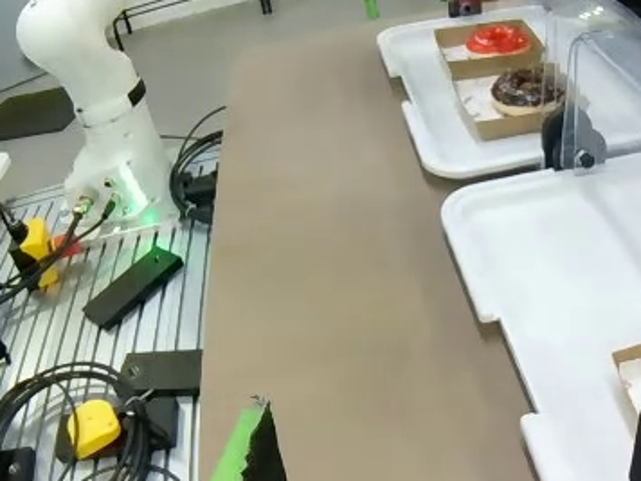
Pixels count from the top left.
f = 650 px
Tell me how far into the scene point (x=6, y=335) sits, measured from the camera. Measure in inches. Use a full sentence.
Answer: The photo places point (x=6, y=335) at a depth of 35.1 in.
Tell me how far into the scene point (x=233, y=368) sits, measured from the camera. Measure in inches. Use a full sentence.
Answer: The photo places point (x=233, y=368) at a depth of 21.7 in.
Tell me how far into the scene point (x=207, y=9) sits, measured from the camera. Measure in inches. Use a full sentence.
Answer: The photo places point (x=207, y=9) at a depth of 176.7 in.
